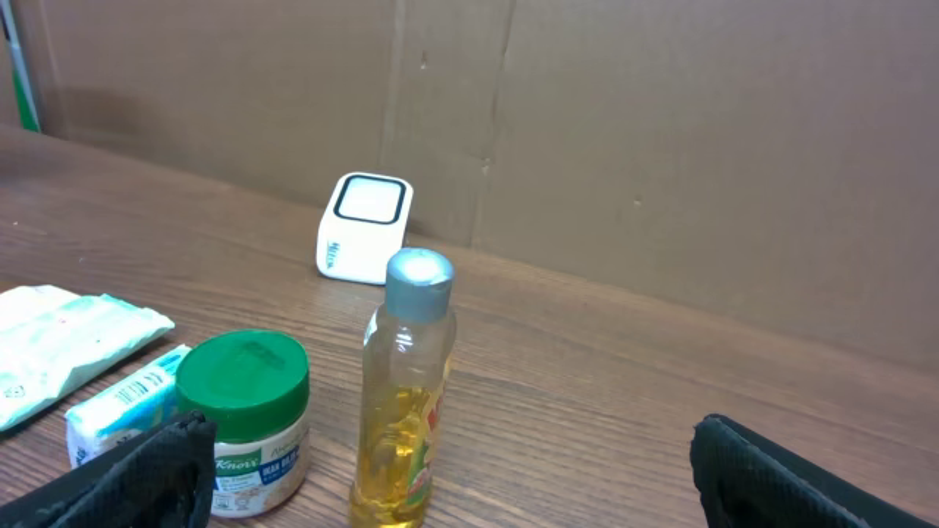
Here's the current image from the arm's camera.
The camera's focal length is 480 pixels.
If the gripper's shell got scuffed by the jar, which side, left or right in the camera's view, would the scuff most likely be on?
left

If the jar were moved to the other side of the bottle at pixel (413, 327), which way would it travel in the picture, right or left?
right

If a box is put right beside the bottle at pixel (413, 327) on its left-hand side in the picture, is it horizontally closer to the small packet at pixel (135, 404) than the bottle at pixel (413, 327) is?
yes

